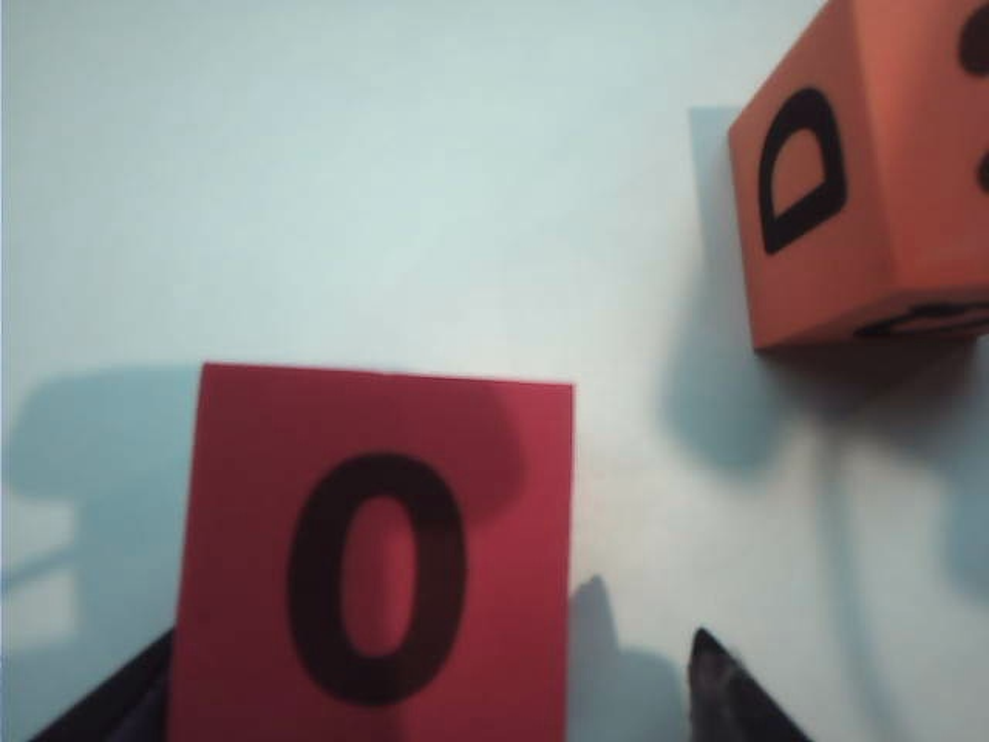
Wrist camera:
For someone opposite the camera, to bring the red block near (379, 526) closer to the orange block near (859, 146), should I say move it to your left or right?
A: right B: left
B
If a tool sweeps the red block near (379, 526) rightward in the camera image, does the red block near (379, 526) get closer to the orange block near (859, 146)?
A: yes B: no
A
